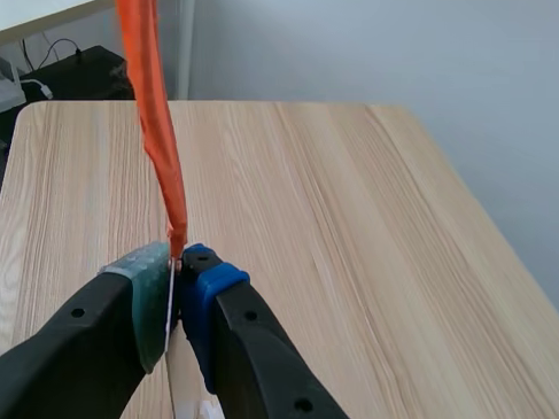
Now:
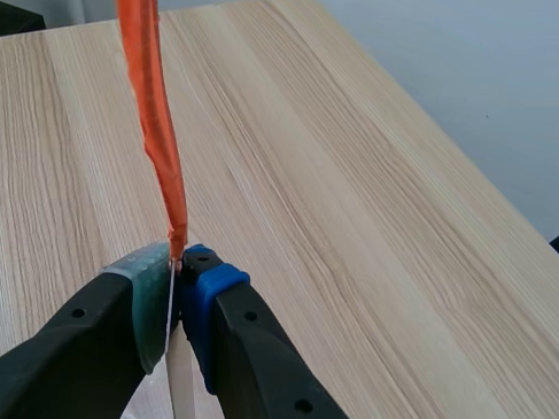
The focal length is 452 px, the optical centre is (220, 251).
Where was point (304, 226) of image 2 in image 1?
[376, 328]
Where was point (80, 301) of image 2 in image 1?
on the gripper
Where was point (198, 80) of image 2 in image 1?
[295, 171]
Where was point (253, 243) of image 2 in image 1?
[326, 334]
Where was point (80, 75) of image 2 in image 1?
[193, 147]
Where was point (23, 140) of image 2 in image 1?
[136, 197]
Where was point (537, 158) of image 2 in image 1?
out of view
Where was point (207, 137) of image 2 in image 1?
[297, 225]
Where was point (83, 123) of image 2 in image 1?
[189, 191]
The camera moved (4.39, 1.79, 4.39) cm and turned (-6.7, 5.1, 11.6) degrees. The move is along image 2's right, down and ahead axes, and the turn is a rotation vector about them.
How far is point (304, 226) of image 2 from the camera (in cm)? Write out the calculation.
Same point in image 1: (376, 328)
Lens distortion: small
With the camera's turn undone = (376, 328) rotated by (6.7, -5.1, -11.6) degrees = (338, 246)
Parallax in x = 338 − 304 = 34 px
Pixels from centre = 338 − 220 = 118 px
Depth = (focal length × move right − pixels from centre × move ahead) ÷ parallax = (452 × 4.39 − 118 × 4.39) ÷ 34 = (1984.28 − 518.02) ÷ 34 = 1466.26 ÷ 34 = 43.1 cm
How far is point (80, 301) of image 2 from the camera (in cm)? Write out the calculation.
Same point in image 1: it moves with the camera, so can't triangulate
Depth by eye ≈ 9.2 cm
